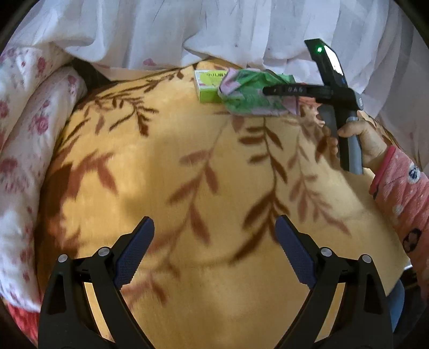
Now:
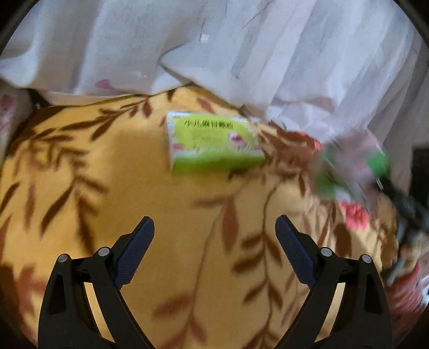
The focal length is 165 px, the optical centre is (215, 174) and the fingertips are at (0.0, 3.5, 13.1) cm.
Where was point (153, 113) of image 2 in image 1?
[185, 76]
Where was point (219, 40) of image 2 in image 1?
[218, 25]
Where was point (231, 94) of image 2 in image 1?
[235, 58]
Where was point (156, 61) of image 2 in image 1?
[181, 44]
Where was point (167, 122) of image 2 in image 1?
[194, 75]
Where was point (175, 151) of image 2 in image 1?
[200, 86]
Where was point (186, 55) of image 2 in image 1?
[200, 38]
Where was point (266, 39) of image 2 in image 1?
[247, 17]
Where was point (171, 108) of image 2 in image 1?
[196, 70]
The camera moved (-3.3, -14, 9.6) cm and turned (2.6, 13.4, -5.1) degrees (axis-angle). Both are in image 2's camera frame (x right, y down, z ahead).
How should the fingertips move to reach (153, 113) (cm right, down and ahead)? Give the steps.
Match in image 1: (185, 76)
Lens distortion: too large to triangulate
Depth by eye ≈ 25.7 cm
Right of the camera ≈ -10.6 cm
Down from the camera ≈ -10.6 cm
Offset = (right, down, depth) - fingertips = (-10.6, -10.6, 25.7) - (0.0, 3.5, 13.1) = (-10.6, -14.1, 12.6) cm
Would closing now pinch that exact spot? no
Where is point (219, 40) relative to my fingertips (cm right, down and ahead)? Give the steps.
Match in image 1: (218, 25)
Lens distortion: too large to triangulate
Depth by eye ≈ 20.7 cm
Right of the camera ≈ 0.7 cm
Down from the camera ≈ -22.2 cm
Offset = (right, down, depth) - fingertips = (0.7, -22.2, 20.7) - (0.0, 3.5, 13.1) = (0.7, -25.7, 7.6) cm
Would closing now pinch that exact spot? no
